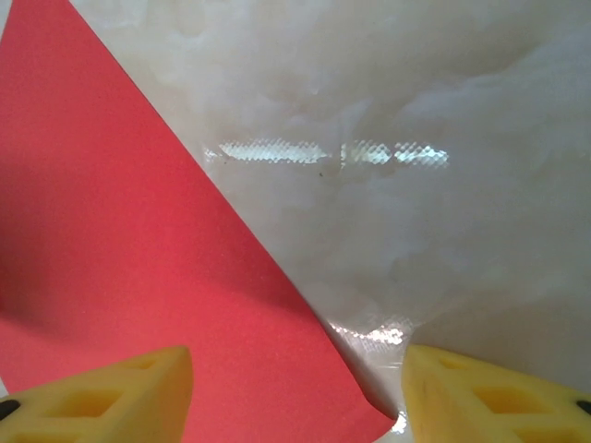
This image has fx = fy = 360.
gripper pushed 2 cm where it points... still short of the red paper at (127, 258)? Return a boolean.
True

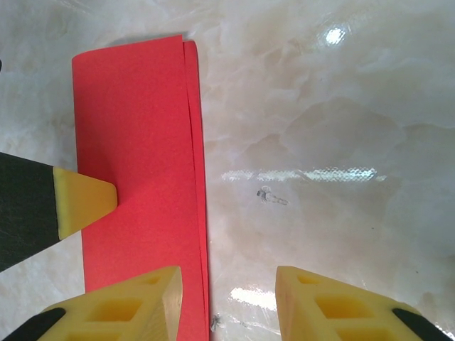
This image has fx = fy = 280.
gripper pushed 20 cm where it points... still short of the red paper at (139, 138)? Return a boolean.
False

